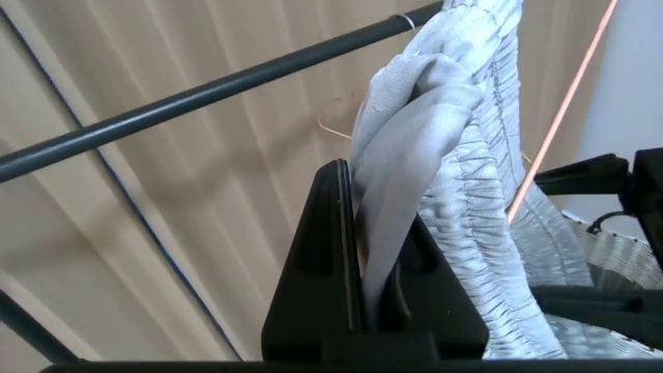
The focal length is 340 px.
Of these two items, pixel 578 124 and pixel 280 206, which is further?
pixel 578 124

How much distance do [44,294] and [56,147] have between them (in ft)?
1.560

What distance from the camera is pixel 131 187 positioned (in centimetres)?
60.2

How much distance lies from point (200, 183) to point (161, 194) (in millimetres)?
85

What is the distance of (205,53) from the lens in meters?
0.589

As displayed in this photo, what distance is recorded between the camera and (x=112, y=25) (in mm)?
527

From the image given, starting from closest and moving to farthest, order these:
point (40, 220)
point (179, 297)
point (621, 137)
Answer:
1. point (40, 220)
2. point (179, 297)
3. point (621, 137)

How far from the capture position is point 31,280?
1.968 ft

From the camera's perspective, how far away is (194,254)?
729mm

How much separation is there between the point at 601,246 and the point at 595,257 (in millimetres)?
50

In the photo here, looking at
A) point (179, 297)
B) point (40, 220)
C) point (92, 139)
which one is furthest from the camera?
point (179, 297)

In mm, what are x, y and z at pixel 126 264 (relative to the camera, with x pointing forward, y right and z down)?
(715, -427, 167)

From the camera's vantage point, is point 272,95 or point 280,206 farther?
point 280,206

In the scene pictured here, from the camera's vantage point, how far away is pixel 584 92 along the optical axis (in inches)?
42.58

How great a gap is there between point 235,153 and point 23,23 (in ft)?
1.164

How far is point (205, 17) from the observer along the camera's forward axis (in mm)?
570

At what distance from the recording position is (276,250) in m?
0.824

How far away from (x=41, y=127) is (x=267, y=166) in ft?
1.315

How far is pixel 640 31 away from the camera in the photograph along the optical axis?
0.908 meters

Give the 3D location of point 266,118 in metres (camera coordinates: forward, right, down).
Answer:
(0.703, -0.125, -0.142)

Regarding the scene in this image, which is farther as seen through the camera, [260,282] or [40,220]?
[260,282]

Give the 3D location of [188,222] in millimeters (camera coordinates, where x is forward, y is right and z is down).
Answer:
(717, -296, 76)

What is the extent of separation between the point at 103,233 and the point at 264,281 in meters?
0.388
